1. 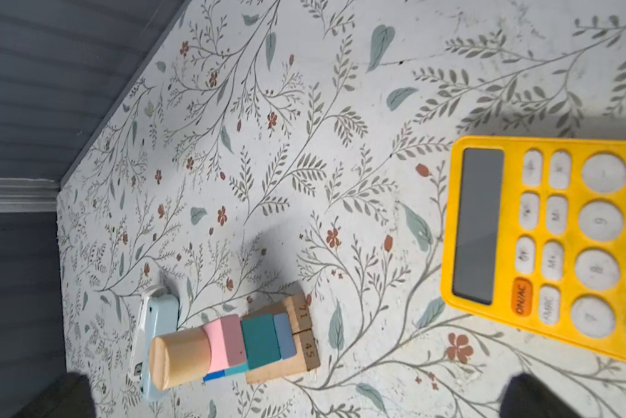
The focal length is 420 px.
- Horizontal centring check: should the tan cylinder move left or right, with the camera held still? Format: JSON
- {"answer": "right"}
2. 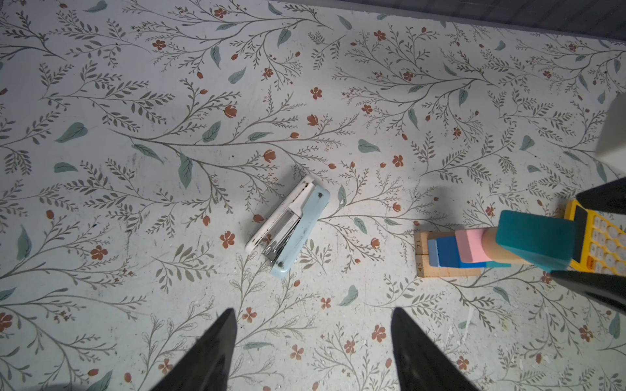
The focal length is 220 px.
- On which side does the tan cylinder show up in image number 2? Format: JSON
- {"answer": "right"}
